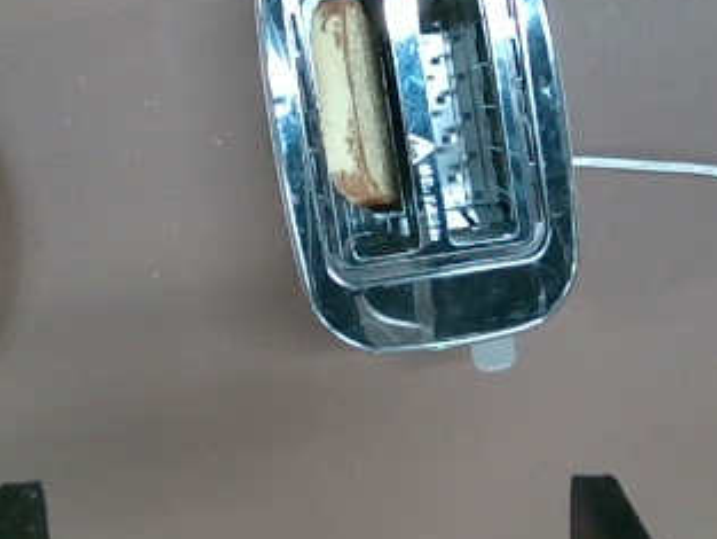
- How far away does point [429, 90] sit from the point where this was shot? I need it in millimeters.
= 508
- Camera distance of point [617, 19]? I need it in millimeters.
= 622
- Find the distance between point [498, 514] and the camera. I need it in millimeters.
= 691
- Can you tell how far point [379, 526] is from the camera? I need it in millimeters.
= 695
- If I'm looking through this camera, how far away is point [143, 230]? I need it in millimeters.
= 662
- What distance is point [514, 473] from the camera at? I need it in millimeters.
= 684
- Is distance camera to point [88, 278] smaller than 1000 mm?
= Yes
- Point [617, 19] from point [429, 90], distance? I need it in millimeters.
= 200
